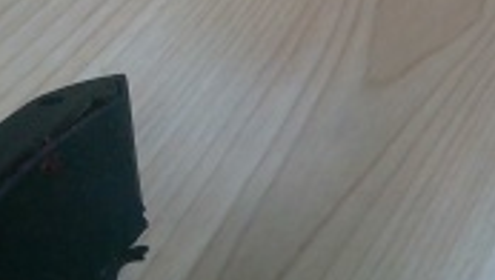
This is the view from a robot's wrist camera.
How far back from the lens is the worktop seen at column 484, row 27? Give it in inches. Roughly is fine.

5 inches

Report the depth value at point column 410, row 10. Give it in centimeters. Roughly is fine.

14 centimeters

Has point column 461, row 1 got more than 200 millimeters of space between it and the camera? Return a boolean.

false

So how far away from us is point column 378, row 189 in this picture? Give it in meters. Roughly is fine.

0.12 meters

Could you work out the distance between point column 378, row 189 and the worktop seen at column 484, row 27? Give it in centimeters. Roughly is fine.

5 centimeters

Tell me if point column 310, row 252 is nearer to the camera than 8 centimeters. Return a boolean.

false

